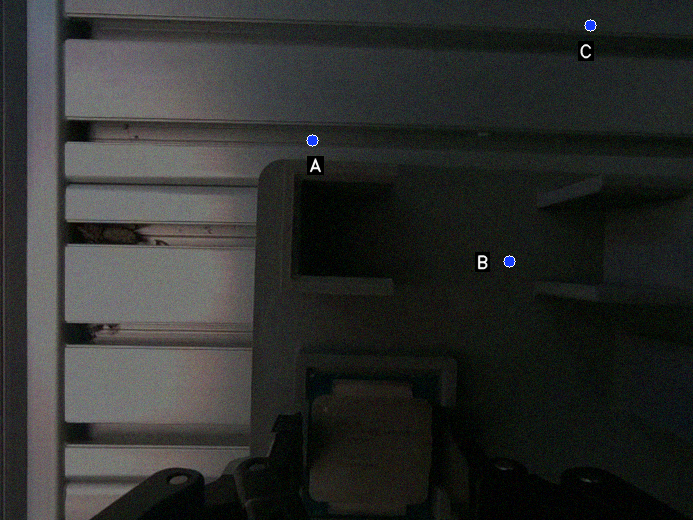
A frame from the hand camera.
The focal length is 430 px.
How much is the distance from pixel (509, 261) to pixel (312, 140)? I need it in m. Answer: From pixel (509, 261) to pixel (312, 140) it is 0.090 m.
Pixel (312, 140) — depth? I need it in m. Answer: The distance between the lens and pixel (312, 140) is 0.169 m.
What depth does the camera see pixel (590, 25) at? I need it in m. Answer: As far as I can tell, pixel (590, 25) is 0.169 m from the camera.
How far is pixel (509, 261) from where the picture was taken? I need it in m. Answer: The camera is separated from pixel (509, 261) by 0.164 m.
